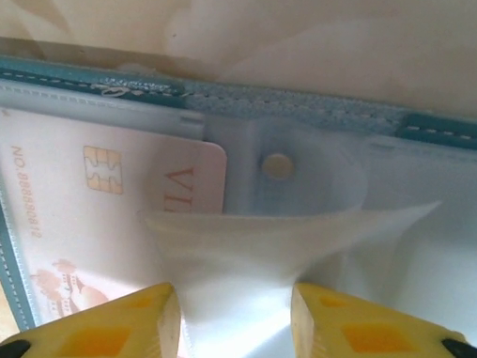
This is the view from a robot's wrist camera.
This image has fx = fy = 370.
required lateral move for the lifted sleeve at (292, 222)	right
Own-frame vertical TCP shift toward the pale credit card at (94, 213)	up
forward end effector travel left to the pale credit card at (94, 213) (cm)	0.8
the pale credit card at (94, 213) side-to-side offset from the jaws (cm; count right as positive)	-3.5
the lifted sleeve at (292, 222) up/down from approach axis (gripper frame) (cm; use signs: + is down)	-2.5
